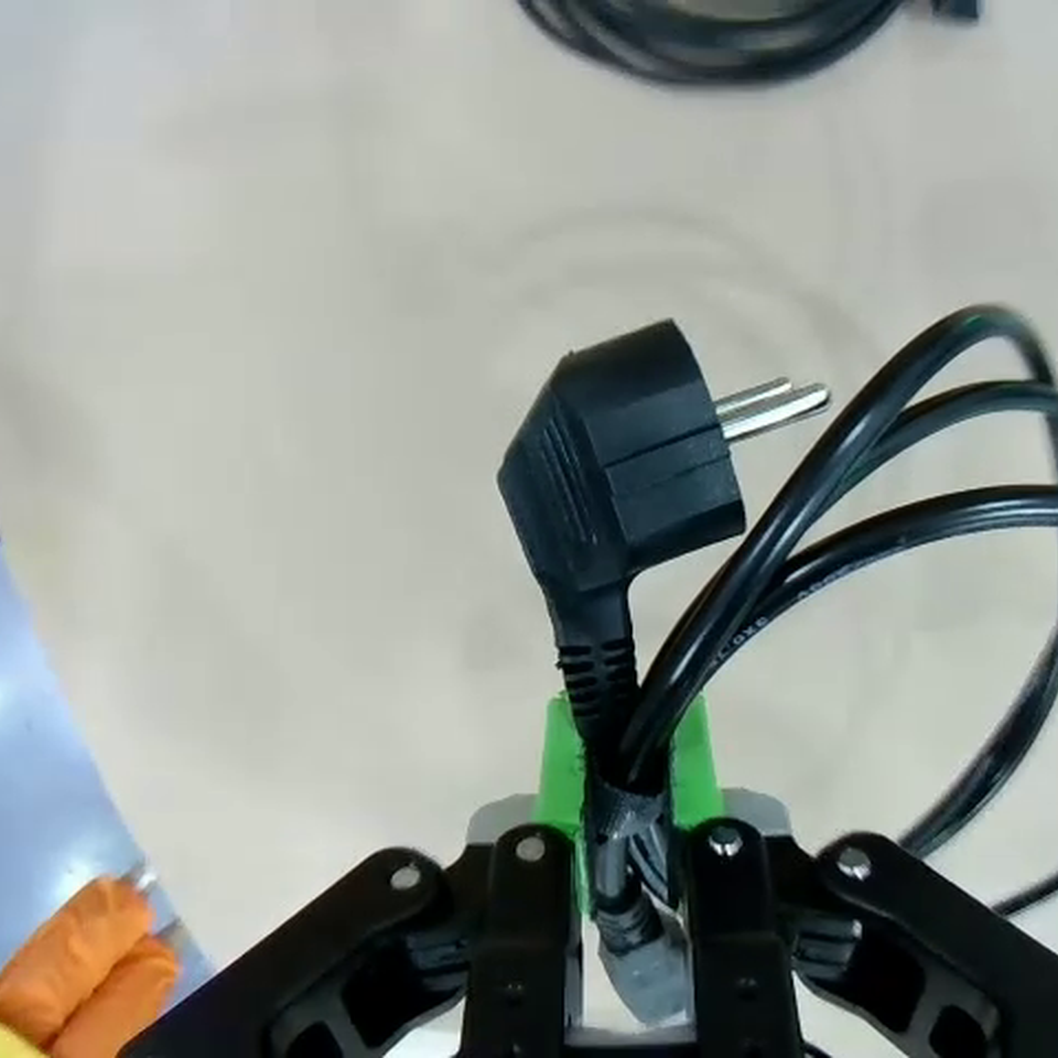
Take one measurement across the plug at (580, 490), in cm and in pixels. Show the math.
Real size ≈ 3.2 cm
Endpoints: (509, 444), (682, 555)
Size in pixels = √((682 − 509)² + (555 − 444)²) = 206 px
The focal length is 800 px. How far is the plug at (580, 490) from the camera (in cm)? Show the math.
Distance = focal length × real size / size in pixels = 800 × 3.2 / 206 = 12.4 cm
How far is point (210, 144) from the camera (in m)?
0.248
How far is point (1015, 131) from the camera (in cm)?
23.5
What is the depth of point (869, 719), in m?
0.332
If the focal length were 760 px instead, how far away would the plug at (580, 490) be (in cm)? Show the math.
Distance = focal length × real size / size in pixels = 760 × 3.2 / 206 = 11.8 cm
